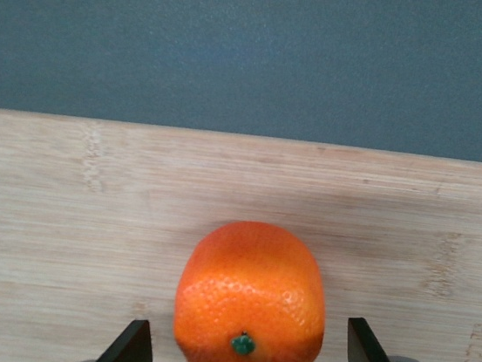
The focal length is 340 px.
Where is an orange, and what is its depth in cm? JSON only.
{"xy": [250, 307], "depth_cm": 12.4}
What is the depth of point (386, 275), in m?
0.178
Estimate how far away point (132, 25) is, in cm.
16.1
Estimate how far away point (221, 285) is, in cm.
12.6
